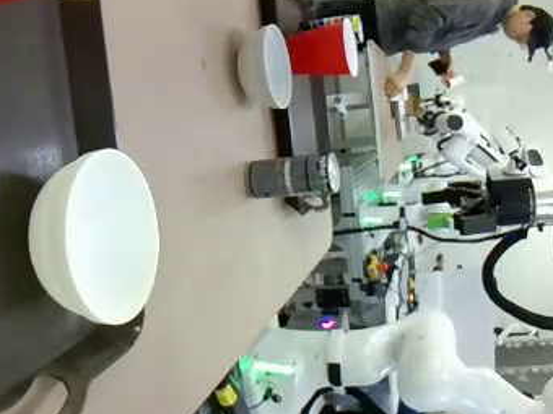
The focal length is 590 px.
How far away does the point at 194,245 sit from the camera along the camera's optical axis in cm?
62.2

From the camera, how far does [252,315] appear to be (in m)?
0.751

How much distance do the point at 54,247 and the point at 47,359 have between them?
10.7 centimetres

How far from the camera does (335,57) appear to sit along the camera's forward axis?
907 millimetres

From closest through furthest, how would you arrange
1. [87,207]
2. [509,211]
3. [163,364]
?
[87,207]
[163,364]
[509,211]

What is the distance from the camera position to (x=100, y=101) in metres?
0.412

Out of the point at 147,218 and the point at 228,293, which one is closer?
the point at 147,218

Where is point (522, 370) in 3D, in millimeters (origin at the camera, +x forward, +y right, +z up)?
(4241, 1946, -1267)

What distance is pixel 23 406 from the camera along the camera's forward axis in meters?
0.349

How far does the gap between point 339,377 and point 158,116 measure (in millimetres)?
692

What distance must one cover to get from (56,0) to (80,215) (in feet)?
0.553

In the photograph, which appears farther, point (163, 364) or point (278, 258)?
point (278, 258)

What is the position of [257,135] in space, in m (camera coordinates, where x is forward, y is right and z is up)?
(0.822, -0.026, 0.100)

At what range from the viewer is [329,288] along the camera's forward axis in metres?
3.118

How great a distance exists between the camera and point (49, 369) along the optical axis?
0.373m

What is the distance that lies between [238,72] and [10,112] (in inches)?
17.23

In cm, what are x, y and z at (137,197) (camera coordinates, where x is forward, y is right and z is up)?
(39.6, -9.5, 0.7)

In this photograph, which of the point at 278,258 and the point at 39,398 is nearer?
the point at 39,398

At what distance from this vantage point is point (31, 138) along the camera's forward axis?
0.376 m

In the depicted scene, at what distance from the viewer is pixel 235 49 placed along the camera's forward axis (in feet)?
2.505

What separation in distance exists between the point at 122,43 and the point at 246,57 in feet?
0.892

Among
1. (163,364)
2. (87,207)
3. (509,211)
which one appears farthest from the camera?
(509,211)

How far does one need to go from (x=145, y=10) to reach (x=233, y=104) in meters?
0.220
